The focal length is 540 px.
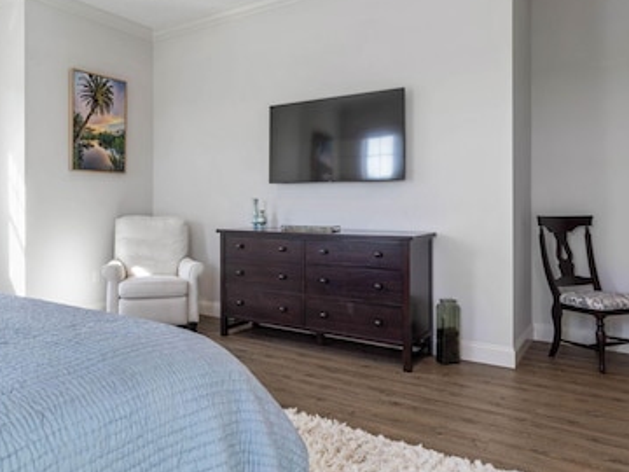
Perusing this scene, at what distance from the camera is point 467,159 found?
3804 millimetres

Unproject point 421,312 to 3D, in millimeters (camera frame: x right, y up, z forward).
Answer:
(690, -500, 3830)

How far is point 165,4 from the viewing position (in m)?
4.39

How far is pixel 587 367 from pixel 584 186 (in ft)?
4.22

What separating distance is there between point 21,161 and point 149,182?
143 cm

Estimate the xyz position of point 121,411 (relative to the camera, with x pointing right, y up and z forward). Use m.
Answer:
(-0.39, -0.36, 1.07)

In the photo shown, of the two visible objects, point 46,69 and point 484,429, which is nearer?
point 484,429

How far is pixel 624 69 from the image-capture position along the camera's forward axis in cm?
410

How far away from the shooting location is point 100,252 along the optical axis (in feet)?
15.1

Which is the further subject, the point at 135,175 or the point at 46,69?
the point at 135,175

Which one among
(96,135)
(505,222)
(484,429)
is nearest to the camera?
(484,429)

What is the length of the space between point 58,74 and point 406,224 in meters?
3.01

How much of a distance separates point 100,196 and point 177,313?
1327mm

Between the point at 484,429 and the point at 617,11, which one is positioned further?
the point at 617,11

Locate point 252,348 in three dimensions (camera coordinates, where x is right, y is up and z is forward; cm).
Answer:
(-47, -81, 396)

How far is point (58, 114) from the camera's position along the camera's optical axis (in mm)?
4136

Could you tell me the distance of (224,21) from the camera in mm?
4720

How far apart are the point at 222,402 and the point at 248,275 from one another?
113 inches

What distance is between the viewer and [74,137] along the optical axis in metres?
4.29

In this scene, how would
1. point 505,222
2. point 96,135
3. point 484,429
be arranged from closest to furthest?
point 484,429 → point 505,222 → point 96,135

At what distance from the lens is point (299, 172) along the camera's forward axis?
4.33 metres

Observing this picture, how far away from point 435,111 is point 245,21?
1.89 m

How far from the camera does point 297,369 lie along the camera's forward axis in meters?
3.53
